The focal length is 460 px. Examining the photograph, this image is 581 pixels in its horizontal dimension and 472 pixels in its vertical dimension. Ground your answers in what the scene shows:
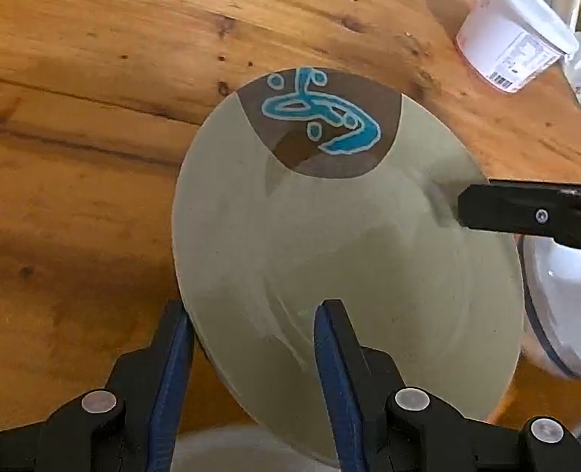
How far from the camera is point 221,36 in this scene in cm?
28.3

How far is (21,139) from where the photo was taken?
7.62 inches

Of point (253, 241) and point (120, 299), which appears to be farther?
point (120, 299)

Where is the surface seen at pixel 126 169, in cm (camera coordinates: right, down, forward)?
(-8.0, -3.2, 21.2)

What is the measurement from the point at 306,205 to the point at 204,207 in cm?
4.0

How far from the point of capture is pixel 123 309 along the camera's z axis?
0.602ft

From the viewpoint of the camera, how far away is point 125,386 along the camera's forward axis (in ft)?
0.274

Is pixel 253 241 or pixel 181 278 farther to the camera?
pixel 253 241

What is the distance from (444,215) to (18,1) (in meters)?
0.281

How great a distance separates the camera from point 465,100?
14.80 inches

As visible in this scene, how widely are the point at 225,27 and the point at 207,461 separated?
0.265m

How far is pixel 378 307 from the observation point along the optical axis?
154 mm

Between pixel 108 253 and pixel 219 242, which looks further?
pixel 108 253

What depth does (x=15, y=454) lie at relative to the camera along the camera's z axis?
0.063 meters

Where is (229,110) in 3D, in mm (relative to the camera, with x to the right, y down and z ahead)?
(-20, -42, 147)

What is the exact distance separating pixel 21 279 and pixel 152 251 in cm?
6.1

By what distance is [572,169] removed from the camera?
41.9 centimetres

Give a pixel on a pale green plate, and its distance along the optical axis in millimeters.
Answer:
(349,241), 160 millimeters
